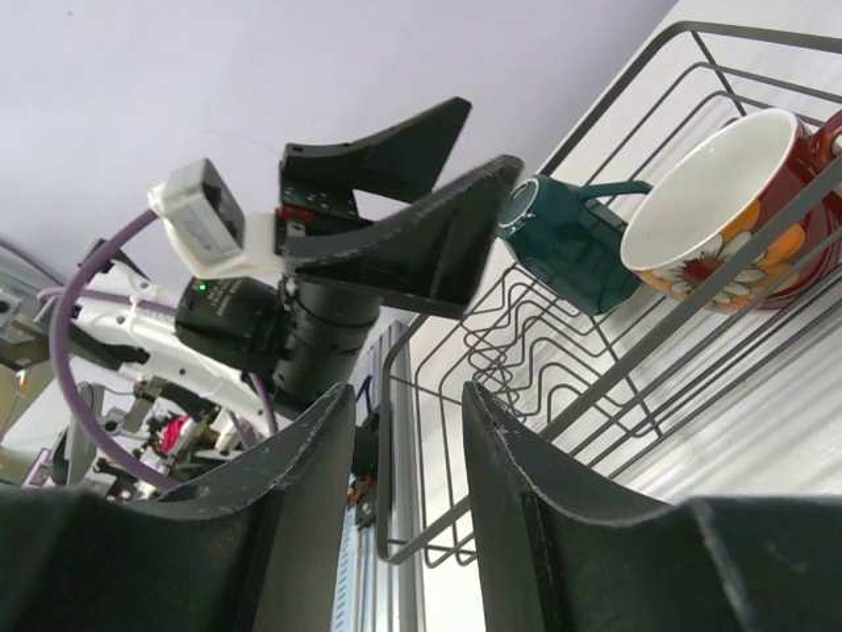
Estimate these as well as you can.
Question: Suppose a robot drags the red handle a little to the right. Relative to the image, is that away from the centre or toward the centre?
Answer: away from the centre

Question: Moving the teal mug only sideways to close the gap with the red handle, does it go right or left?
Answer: right

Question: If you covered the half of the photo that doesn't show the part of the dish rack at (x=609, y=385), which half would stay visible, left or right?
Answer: right

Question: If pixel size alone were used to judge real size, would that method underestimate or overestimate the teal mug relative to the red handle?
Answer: underestimate

